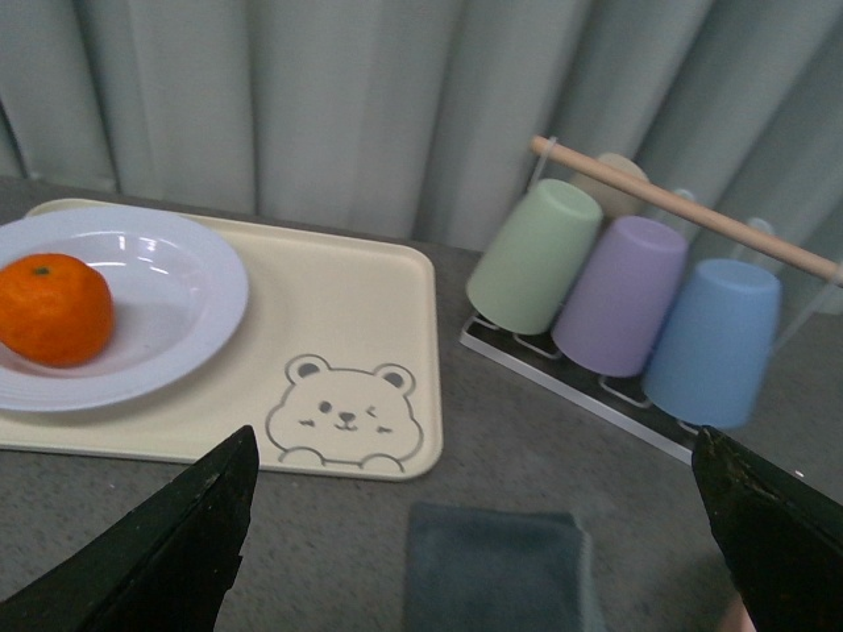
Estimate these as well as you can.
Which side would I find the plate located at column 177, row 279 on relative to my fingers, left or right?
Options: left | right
left
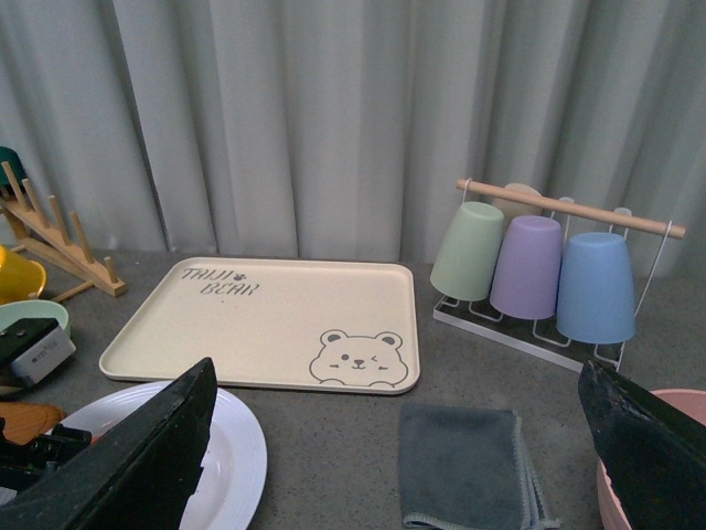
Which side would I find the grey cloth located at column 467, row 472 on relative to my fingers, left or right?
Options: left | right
right
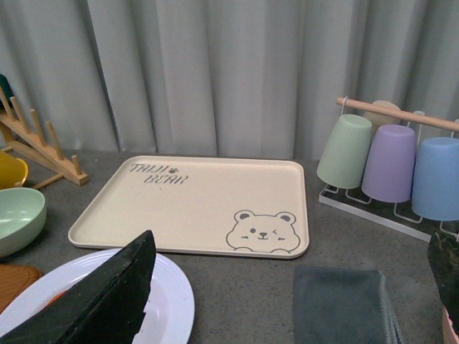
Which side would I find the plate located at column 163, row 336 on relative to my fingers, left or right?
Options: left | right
left
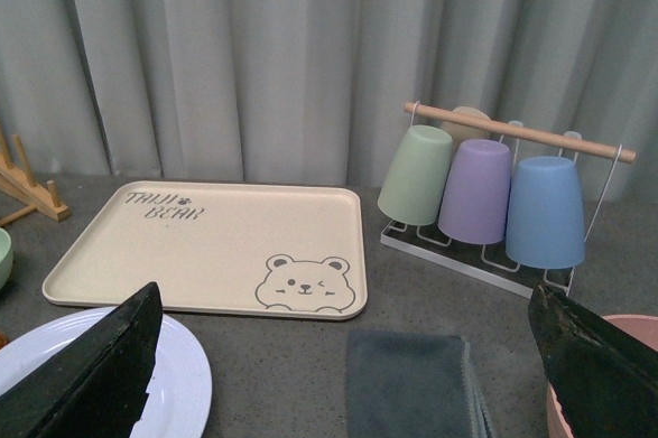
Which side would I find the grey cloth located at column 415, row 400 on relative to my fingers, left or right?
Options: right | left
right
